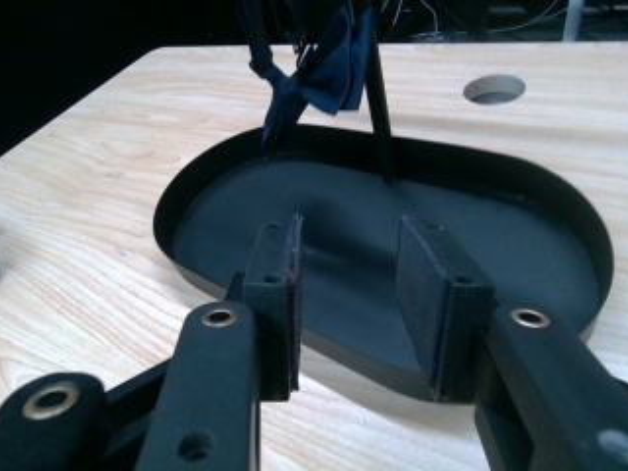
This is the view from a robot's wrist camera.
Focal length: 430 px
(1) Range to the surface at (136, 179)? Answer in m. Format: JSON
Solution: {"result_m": 0.417}
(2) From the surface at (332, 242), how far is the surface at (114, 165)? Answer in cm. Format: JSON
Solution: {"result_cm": 28.4}
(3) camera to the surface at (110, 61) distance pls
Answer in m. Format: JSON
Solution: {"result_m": 1.003}
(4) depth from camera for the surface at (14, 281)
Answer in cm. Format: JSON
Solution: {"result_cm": 35.5}
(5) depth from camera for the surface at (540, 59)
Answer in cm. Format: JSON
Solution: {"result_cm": 37.9}
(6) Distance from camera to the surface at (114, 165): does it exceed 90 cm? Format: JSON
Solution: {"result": false}
